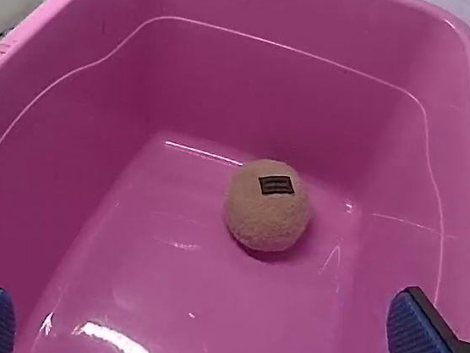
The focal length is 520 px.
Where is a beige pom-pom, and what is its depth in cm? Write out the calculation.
Pixel: (265, 196)
Endpoints: (267, 159), (267, 251)
Apparent size = 251 − 159 = 92 px
Real size ≈ 7.0 cm
Depth = focal length × real size ÷ apparent size = 520 × 7.0 ÷ 92 = 39.6 cm
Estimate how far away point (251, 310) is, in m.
0.355
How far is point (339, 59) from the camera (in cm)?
35.4
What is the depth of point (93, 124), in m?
0.348
